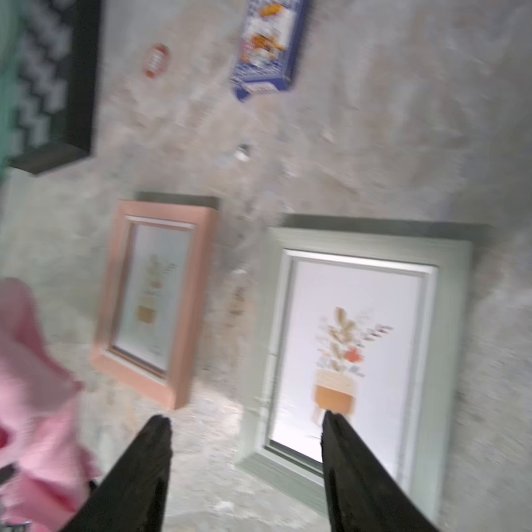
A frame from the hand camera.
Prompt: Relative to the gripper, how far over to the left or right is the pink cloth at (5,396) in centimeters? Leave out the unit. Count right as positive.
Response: -13.1

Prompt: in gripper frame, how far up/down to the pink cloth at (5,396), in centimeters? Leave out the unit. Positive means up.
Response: -4.9

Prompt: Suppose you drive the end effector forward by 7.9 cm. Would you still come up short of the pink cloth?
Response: No

